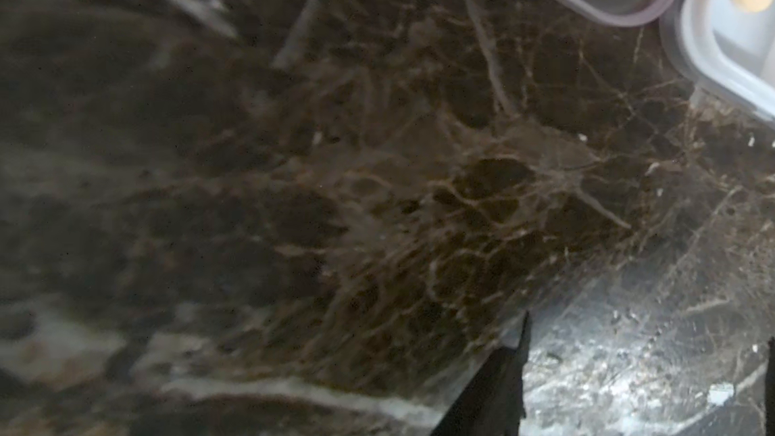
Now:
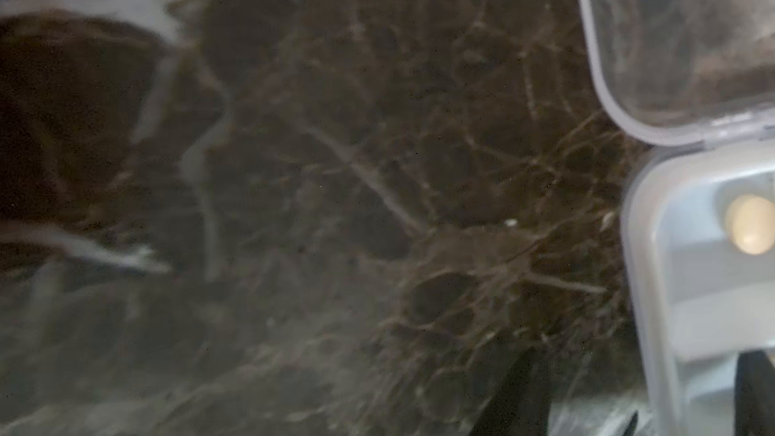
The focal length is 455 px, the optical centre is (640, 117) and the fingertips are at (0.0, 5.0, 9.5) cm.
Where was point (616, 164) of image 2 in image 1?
[675, 126]
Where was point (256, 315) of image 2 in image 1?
[306, 124]
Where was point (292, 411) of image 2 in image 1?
[287, 242]
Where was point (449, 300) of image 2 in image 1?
[502, 185]
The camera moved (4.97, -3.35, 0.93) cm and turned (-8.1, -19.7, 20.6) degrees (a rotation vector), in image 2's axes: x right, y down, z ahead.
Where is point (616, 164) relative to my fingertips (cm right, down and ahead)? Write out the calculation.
Same point in image 1: (675, 126)
Lens distortion: small
Without the rotation = (675, 126) rotated by (8.1, 19.7, -20.6) degrees = (830, 16)
Disparity in x = 830 − 616 = 214 px
Pixels from centre = 830 − 640 = 190 px
Depth = (focal length × move right − pixels from centre × move ahead) / disparity = (455 × 4.97 − 190 × 0.93) / 214 = (2261.35 − 176.7) / 214 = 2084.65 / 214 = 9.7 cm
Right of the camera = (x − centre x) × depth / focal length = (616 − 640) × 9.7 / 455 = -0.5 cm
Down from the camera = (y − centre y) × depth / focal length = (164 − 117) × 9.7 / 455 = 1.0 cm
From the fingertips = (right, down, depth) − fingertips = (-0.5, 1.0, 9.7) − (0.0, 5.0, 9.5) = (-0.5, -4.0, 0.2) cm
Between the fingers? no
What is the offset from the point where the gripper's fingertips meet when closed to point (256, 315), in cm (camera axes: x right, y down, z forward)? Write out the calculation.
Same point in image 1: (306, 124)
Lens distortion: small
Without the rotation = (306, 124) rotated by (8.1, 19.7, -20.6) degrees = (512, 137)
Disparity in x = 512 − 256 = 256 px
Pixels from centre = 512 − 640 = -128 px
Depth = (focal length × move right − pixels from centre × move ahead) / disparity = (455 × 4.97 − (-128) × 0.93) / 256 = (2261.35 − (-119.04)) / 256 = 2380.39 / 256 = 9.3 cm
Right of the camera ≈ -7.9 cm
Down from the camera ≈ 3.8 cm
From the fingertips = (right, down, depth) − fingertips = (-7.9, 3.8, 9.3) − (0.0, 5.0, 9.5) = (-7.9, -1.2, -0.2) cm
Between the fingers? no
